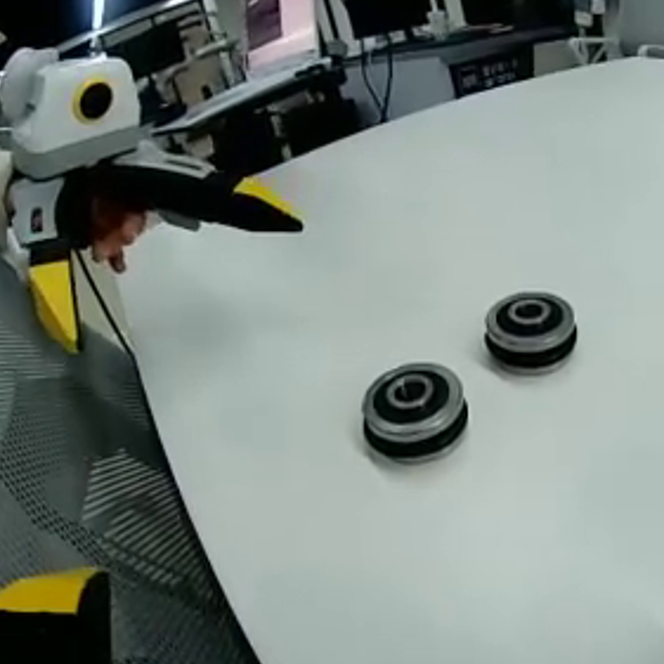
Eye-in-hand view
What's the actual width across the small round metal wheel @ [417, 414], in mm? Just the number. 40
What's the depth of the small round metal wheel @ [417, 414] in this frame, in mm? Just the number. 192
